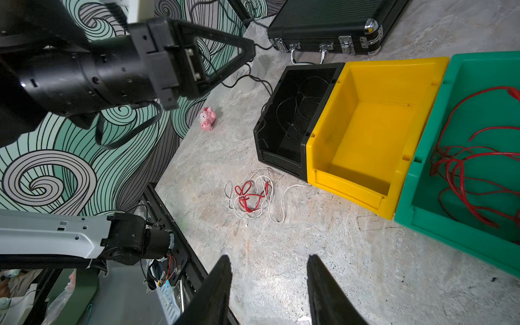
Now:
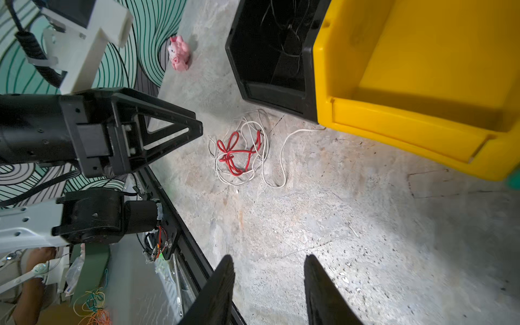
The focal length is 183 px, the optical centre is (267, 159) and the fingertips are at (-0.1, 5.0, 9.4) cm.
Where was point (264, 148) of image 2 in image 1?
[270, 195]
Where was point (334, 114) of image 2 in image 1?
[316, 178]
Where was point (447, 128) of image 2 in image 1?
[367, 192]
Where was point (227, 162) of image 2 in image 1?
[241, 203]
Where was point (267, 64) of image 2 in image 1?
[275, 140]
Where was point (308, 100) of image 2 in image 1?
[302, 169]
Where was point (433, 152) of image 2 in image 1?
[364, 203]
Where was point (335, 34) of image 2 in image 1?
[317, 139]
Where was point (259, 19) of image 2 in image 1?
[274, 116]
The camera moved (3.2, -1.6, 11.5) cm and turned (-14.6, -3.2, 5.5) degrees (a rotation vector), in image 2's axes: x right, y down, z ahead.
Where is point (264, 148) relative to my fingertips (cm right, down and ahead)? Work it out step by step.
Match in image 1: (270, 195)
Lens distortion: small
Without the rotation = (270, 195) rotated by (14.6, 3.2, -5.5) degrees = (281, 147)
Shift in x = 281 − 264 = 17 px
Pixels from centre = 281 − 267 = 14 px
Depth = (focal length × move right − pixels from centre × move ahead) / shift = (183 × 3.2 − 14 × 11.5) / 17 = (585.6 − 161) / 17 = 424.6 / 17 = 25.0 cm
Right of the camera = (x − centre x) × depth / focal length = (264 − 267) × 25.0 / 183 = -0.4 cm
Down from the camera = (y − centre y) × depth / focal length = (148 − 159) × 25.0 / 183 = -1.5 cm
Offset = (right, down, depth) − fingertips = (-0.4, -1.5, 25.0) − (-0.1, 5.0, 9.4) = (-0.3, -6.5, 15.6) cm
Between the fingers? no
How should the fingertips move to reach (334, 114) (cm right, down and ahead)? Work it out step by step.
Match in image 1: (316, 178)
Lens distortion: small, but non-square pixels can throw off triangulation
Depth ≈ 15.6 cm
Right of the camera ≈ 5.7 cm
Down from the camera ≈ -3.6 cm
Offset = (right, down, depth) − fingertips = (5.7, -3.6, 15.6) − (-0.1, 5.0, 9.4) = (5.8, -8.6, 6.2) cm
Between the fingers? no
